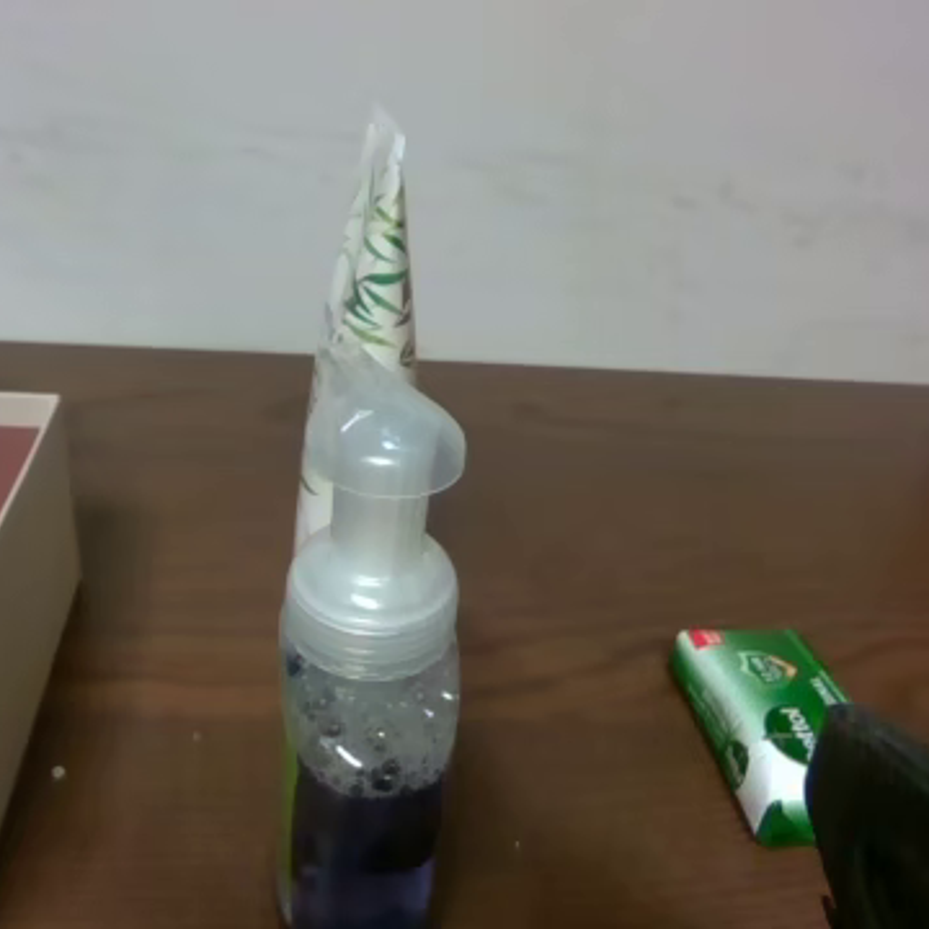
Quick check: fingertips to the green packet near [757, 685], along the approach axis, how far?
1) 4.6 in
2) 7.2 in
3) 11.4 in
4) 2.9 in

2) 7.2 in

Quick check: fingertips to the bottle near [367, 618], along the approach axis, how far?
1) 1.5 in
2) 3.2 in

2) 3.2 in

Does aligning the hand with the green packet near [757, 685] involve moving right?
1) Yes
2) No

1) Yes

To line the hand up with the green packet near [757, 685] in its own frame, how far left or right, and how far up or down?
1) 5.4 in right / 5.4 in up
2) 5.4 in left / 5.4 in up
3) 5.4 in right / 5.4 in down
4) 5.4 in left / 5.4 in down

3) 5.4 in right / 5.4 in down

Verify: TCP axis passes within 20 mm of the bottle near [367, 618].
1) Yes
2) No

2) No

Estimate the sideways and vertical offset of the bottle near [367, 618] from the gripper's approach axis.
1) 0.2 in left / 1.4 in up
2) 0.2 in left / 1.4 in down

2) 0.2 in left / 1.4 in down

